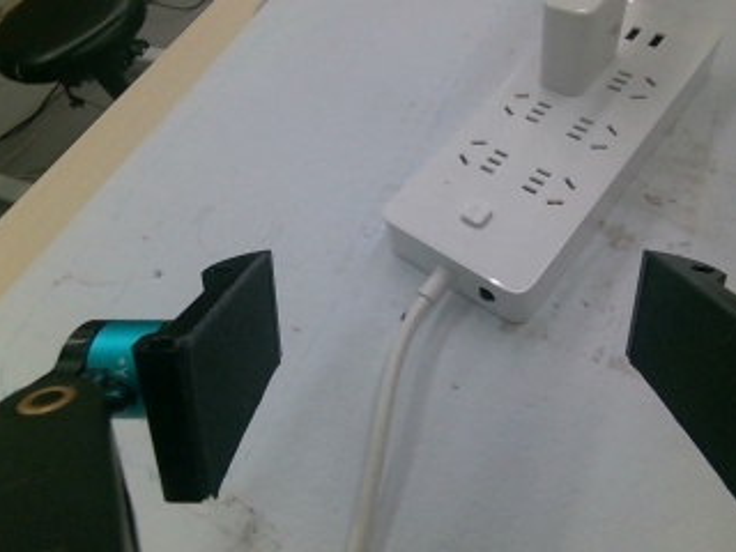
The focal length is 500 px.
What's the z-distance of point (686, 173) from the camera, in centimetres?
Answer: About 25.6 centimetres
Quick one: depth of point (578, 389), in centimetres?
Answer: About 21.3 centimetres
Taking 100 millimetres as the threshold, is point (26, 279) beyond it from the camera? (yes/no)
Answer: Yes
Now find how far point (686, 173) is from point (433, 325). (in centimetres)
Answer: About 16.2 centimetres
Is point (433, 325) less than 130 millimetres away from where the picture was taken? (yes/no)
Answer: No
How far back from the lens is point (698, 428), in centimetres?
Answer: About 8.2 centimetres
